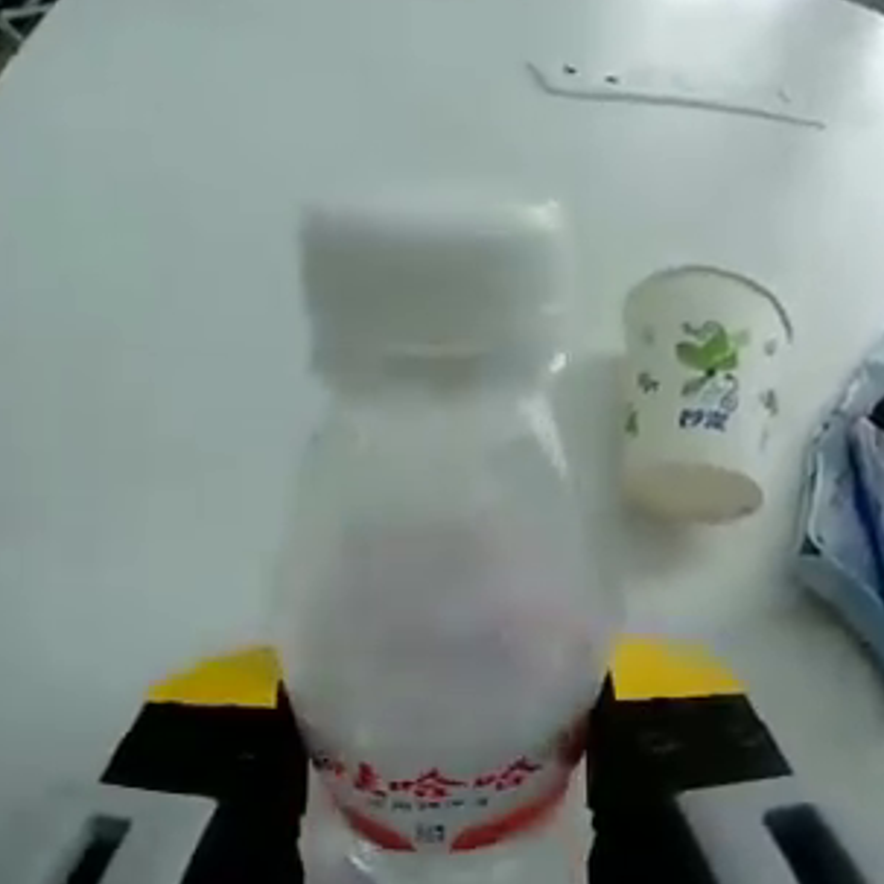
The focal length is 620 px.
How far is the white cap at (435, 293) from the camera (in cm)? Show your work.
Actual size: about 1.7 cm
Endpoints: (433, 197), (437, 360)
Apparent size = sqrt((437 - 433)^2 + (360 - 197)^2) = 163 px
Depth = focal length * actual size / apparent size = 620 * 1.7 / 163 = 6.5 cm
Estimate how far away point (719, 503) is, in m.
0.206
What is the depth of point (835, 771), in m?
0.168
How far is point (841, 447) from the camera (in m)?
0.246
